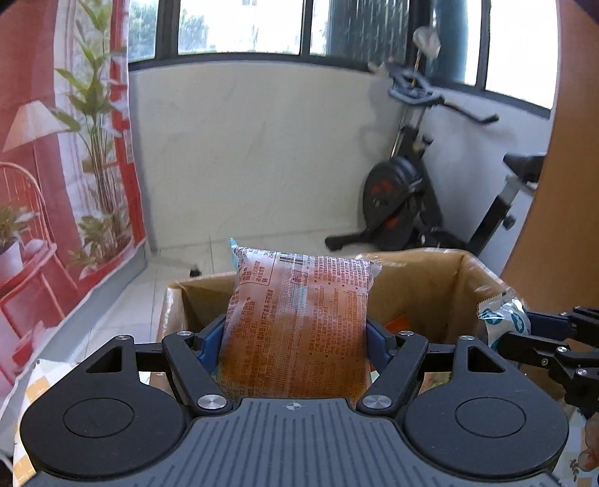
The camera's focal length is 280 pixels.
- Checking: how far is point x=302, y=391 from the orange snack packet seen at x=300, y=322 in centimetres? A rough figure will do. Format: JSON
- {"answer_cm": 3}
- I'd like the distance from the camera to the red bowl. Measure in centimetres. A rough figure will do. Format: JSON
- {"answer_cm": null}
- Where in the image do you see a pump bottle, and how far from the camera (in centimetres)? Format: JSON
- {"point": null, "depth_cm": null}
